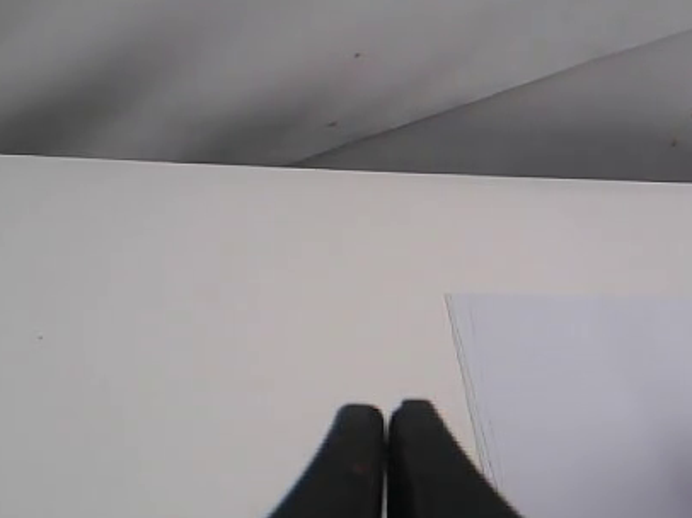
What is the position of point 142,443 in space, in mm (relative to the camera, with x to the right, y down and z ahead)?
(-98, 89, 409)

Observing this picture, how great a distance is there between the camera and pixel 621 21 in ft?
2.481

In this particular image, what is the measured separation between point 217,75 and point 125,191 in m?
0.172

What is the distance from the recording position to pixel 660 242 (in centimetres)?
61.7

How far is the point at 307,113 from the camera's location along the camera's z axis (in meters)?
0.792

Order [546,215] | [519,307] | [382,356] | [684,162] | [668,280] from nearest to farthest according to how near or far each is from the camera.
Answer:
[382,356] < [519,307] < [668,280] < [546,215] < [684,162]

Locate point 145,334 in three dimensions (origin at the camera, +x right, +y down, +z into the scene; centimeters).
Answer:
(-11.5, 4.4, 48.6)

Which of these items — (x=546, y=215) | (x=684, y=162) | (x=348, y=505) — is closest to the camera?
(x=348, y=505)

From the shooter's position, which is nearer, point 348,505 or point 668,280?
point 348,505

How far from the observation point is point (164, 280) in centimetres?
54.1

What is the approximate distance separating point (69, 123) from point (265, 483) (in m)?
0.511

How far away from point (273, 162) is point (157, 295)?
321mm

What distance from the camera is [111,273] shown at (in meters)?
0.544

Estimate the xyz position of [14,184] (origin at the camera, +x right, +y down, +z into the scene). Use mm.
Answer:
(-251, -56, 654)

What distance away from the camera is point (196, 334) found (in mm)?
488

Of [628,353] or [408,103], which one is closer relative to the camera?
[628,353]

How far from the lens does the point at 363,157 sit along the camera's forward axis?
0.822 metres

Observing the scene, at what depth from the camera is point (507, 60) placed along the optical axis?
0.772 metres

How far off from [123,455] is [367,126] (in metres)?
0.474

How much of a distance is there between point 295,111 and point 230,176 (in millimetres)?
135

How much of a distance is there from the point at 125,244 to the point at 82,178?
0.119 meters

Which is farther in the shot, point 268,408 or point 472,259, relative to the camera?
point 472,259

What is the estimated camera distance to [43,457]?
0.400m
